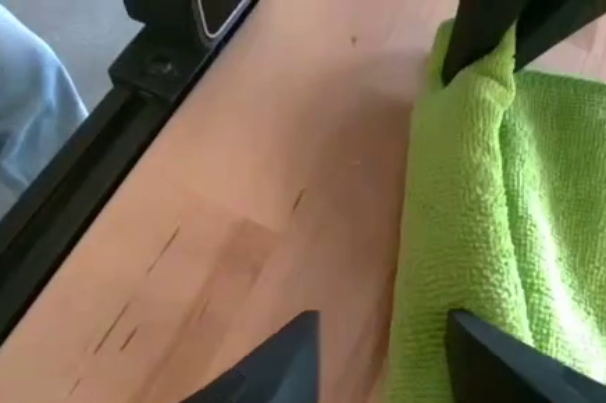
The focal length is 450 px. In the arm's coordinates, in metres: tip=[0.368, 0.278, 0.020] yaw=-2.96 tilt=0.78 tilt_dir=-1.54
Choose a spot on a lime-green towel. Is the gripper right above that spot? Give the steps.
Lime-green towel: pixel (592, 213)
Going straight down, the gripper lands at: (368, 346)
Error right in the image ~ 0.075 m
Error up in the image ~ 0.044 m
Image right, in the arm's axes = (cos(yaw), sin(yaw)) = (cos(-2.96), sin(-2.96)) = (-0.984, -0.181)
Image up, in the arm's axes = (-sin(yaw), cos(yaw)) = (0.181, -0.984)
Move = error right * image right + error up * image up = 0.075 * (-0.984, -0.181) + 0.044 * (0.181, -0.984) = (-0.066, -0.057) m
Target = tip + move = (0.368, 0.278) + (-0.066, -0.057) = (0.302, 0.221) m
Distance to move = sqrt((-0.066)**2 + (-0.057)**2) = 0.087 m
Lined up (within 0.02 m)? 0.087 >= 0.02, so no
